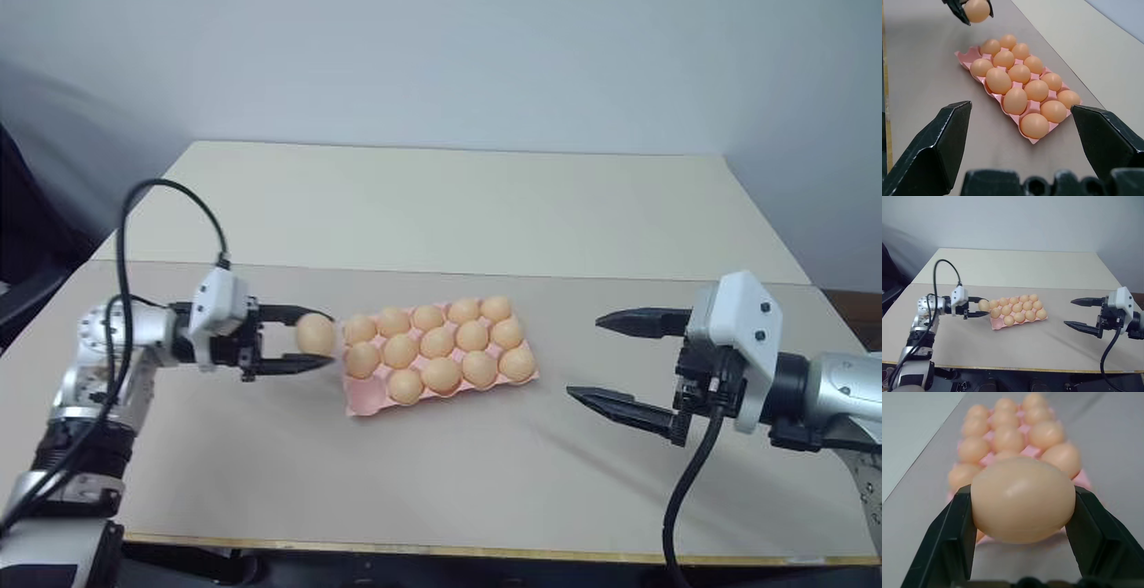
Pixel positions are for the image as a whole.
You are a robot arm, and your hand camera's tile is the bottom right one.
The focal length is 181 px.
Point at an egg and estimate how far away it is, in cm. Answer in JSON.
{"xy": [1022, 499], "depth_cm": 7.2}
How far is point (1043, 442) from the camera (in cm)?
19.2
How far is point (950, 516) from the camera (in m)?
0.07
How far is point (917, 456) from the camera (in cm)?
29.9
